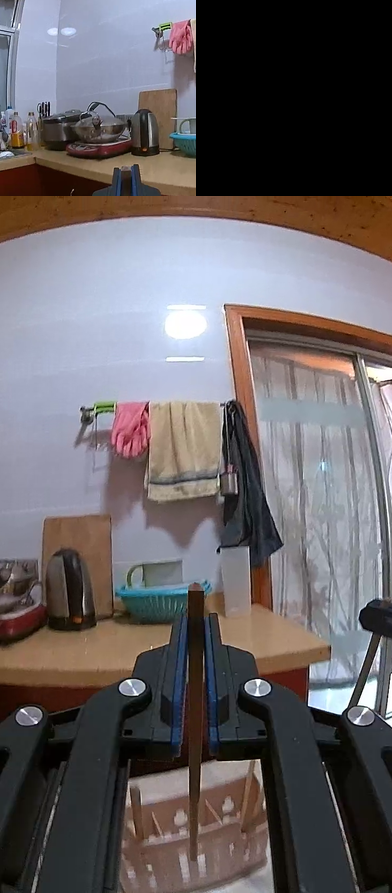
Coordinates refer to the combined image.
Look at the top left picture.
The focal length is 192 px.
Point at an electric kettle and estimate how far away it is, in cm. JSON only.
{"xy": [145, 134], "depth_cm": 91.1}
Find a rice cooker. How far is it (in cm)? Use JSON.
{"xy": [61, 127], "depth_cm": 112.7}
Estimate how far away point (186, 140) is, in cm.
81.2
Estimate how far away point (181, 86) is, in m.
1.07
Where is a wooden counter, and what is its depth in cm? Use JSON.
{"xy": [186, 171], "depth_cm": 64.0}
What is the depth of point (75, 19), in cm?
156.4
